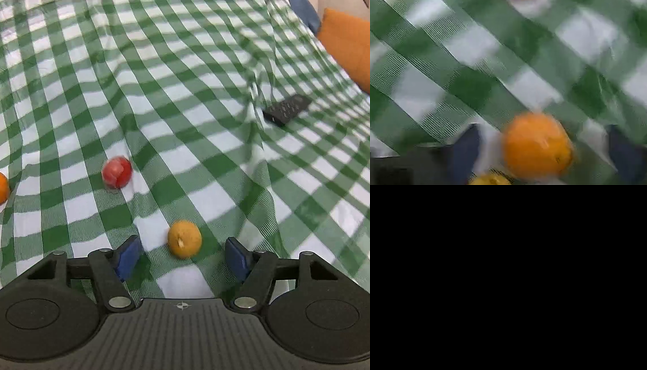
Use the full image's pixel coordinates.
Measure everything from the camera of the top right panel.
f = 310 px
The camera's distance to the orange at (538, 146) comes out to 6.1 in.
For the orange at (538, 146), the width is 1.5 in.
